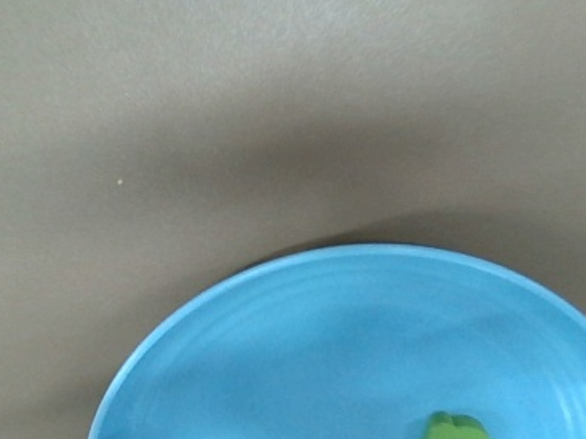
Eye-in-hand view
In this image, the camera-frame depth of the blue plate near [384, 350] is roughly 207mm.
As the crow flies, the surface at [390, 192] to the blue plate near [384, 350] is 53mm.
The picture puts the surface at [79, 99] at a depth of 193mm.
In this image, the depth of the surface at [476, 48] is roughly 189mm.
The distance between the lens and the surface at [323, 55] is 190mm.
